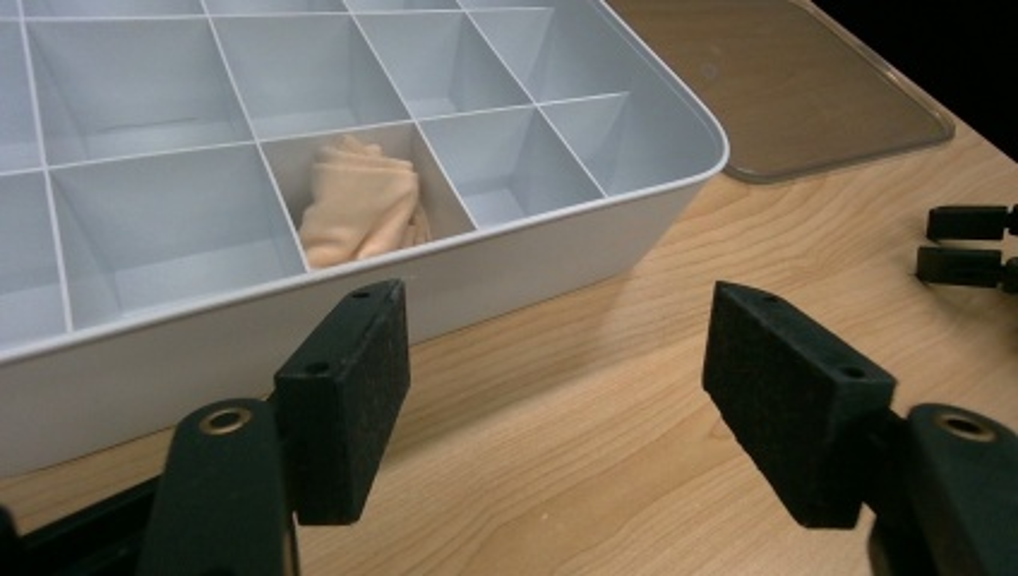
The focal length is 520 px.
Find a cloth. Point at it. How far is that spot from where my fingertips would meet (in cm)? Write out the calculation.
Where the fingertips would meet: pixel (553, 323), depth: about 11.4 cm
Cloth: pixel (358, 205), depth: about 19.5 cm
Forward = object depth - fingertip depth = 19.5 - 11.4 = 8.1 cm
Right of the fingertips: about -6.6 cm
Down from the fingertips: about -3.9 cm
Distance = sqrt(forward^2 + right^2 + down^2) = sqrt(8.1^2 + (-6.6)^2 + (-3.9)^2) = 11.2 cm
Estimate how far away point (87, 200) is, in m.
0.175
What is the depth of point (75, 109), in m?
0.225
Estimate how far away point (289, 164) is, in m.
0.202
